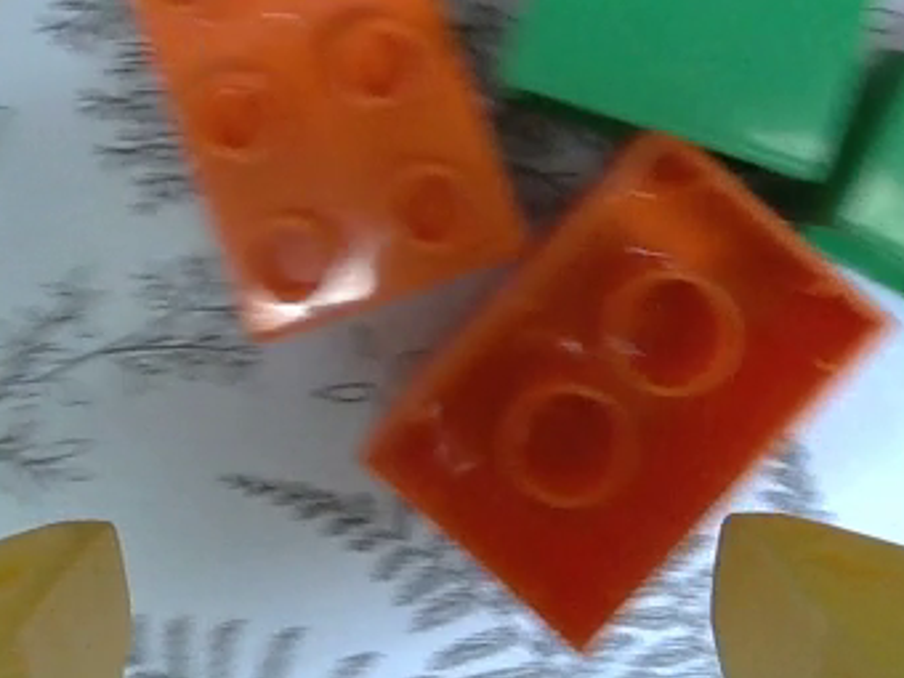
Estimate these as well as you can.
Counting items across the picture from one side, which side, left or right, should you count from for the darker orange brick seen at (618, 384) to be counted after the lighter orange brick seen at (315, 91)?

left

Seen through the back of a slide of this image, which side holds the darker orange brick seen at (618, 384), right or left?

left

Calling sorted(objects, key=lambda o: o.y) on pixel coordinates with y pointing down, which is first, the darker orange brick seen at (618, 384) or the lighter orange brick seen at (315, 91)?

the lighter orange brick

